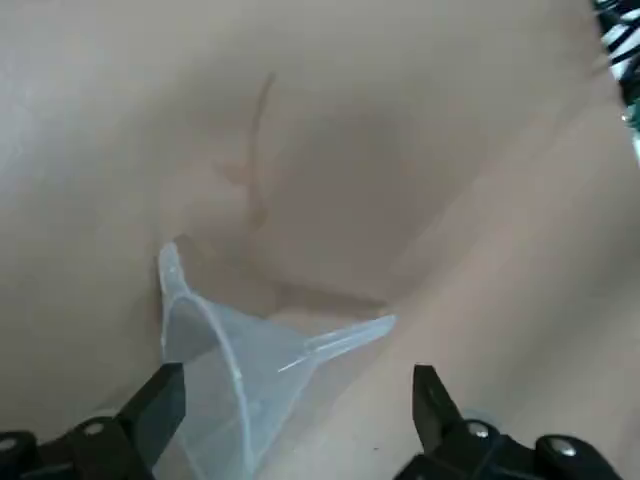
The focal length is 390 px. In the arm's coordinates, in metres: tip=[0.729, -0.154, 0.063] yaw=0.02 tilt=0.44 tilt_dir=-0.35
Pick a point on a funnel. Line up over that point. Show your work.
Funnel: pixel (241, 360)
Going straight down, the gripper lands at: (261, 307)
Gap right in the image: about -0.013 m
Gap up in the image: about -0.030 m
Image right, in the arm's axes = (cos(yaw), sin(yaw)) = (cos(0.02), sin(0.02)) = (1.000, 0.020)
Image up, in the arm's axes = (-sin(yaw), cos(yaw)) = (-0.020, 1.000)
Move = gap right * image right + gap up * image up = -0.013 * (1.000, 0.020) + (-0.030) * (-0.020, 1.000) = (-0.012, -0.030) m
Goal = tip + move = (0.729, -0.154) + (-0.012, -0.030) = (0.717, -0.184) m
Distance to move = sqrt((-0.012)^2 + (-0.030)^2) = 0.032 m
Already lined up (within 0.02 m)? 0.032 >= 0.02, so no
